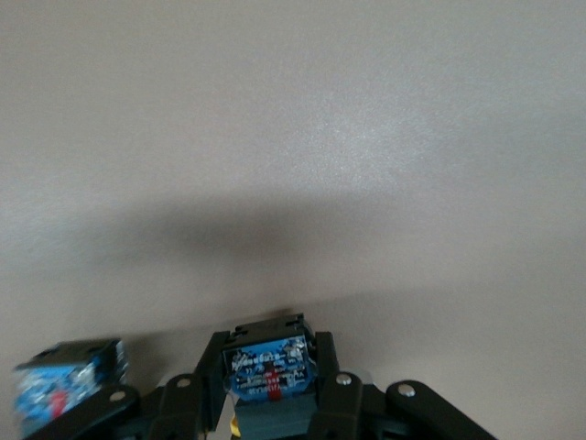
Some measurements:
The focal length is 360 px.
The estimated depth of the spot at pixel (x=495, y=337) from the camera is 7.1 inches.
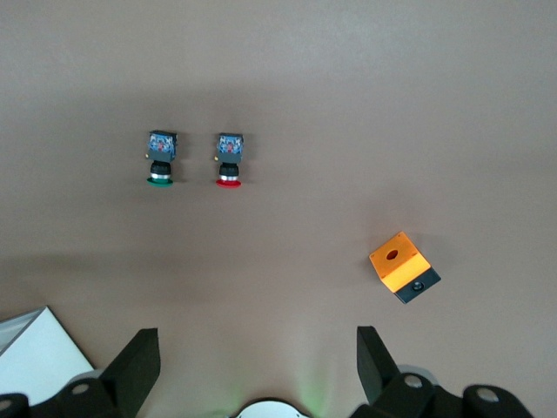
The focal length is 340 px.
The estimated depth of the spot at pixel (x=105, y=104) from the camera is 18.9 inches.
